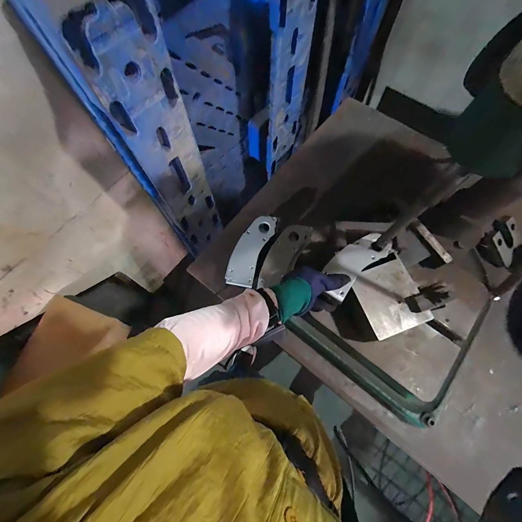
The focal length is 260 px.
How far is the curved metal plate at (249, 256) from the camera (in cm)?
59.0
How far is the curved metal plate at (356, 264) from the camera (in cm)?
50.3
